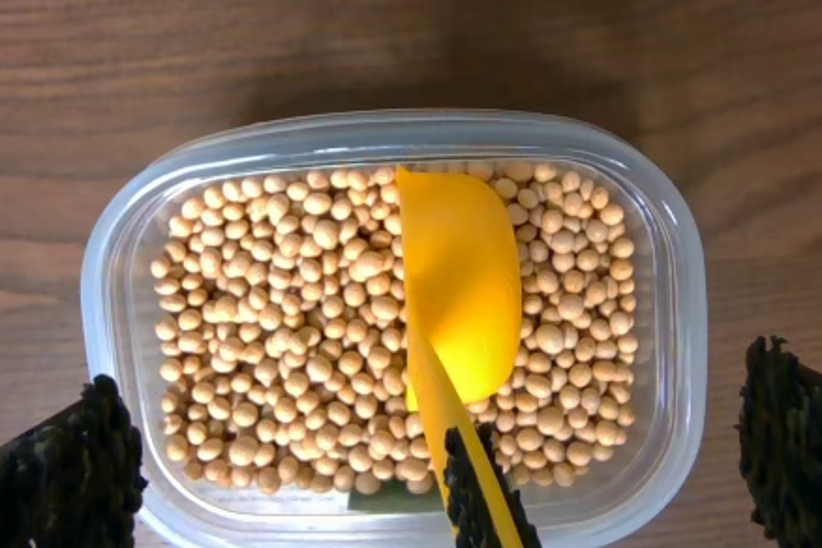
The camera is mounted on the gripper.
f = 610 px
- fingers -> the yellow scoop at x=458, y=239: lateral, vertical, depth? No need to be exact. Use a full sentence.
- To bring the fingertips to the yellow scoop at x=458, y=239, the gripper must move 1 cm right, 0 cm up and 6 cm forward.
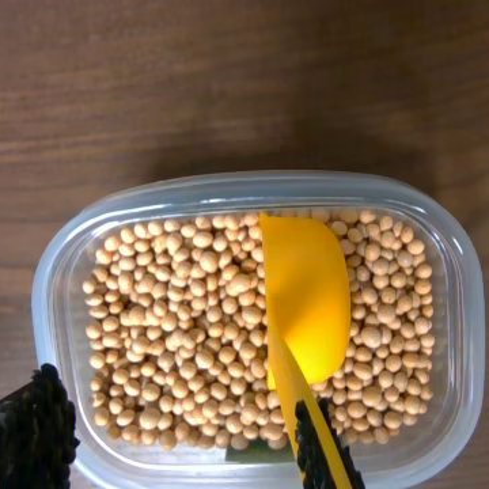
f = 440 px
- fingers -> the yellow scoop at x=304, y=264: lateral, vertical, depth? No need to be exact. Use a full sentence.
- To bring the fingertips to the yellow scoop at x=304, y=264, the gripper must move 1 cm right, 0 cm up and 6 cm forward.
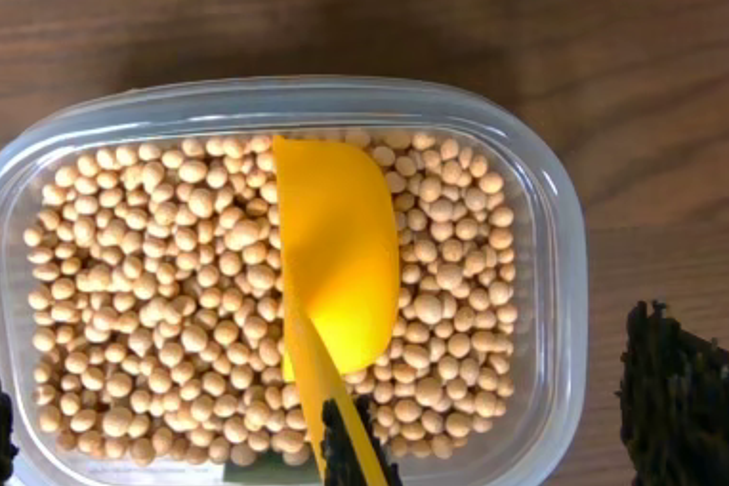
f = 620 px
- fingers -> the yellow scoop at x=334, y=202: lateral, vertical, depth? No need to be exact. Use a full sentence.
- To bring the fingertips to the yellow scoop at x=334, y=202, the gripper must move 1 cm right, 0 cm up and 6 cm forward.
